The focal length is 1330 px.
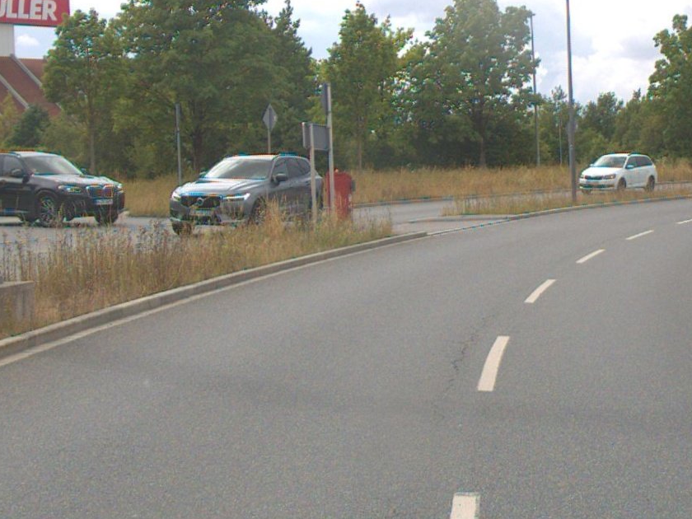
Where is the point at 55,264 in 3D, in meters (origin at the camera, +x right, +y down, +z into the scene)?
(-3.32, 0.04, 15.65)

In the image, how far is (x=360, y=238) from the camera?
913 inches

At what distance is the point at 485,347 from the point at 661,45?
221 feet

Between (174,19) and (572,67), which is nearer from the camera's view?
(572,67)

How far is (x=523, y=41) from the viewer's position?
6913 cm

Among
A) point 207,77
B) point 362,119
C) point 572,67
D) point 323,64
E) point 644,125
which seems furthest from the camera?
point 644,125

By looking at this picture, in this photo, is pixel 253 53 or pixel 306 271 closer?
pixel 306 271

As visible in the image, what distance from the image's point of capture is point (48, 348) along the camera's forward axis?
11.1 metres

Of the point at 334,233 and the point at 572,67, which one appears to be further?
the point at 572,67

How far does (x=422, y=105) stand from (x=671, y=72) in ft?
45.8

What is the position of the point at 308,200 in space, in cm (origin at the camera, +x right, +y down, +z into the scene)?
(-69, -104, 2462)

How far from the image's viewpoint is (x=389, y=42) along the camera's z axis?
60.7 m

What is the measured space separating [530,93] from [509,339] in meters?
59.7

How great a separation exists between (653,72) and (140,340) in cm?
6838

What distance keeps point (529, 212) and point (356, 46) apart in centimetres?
2833

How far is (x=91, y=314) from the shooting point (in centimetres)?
1290

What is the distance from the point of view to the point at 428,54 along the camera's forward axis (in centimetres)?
6814

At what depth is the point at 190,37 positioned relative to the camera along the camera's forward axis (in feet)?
201

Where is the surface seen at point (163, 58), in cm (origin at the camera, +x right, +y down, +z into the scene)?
(-829, -871, 6107)

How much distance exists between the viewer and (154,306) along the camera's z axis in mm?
14146

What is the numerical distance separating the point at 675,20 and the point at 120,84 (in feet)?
115

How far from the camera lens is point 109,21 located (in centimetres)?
6229

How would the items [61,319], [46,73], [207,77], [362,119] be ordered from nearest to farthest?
[61,319] → [46,73] → [362,119] → [207,77]
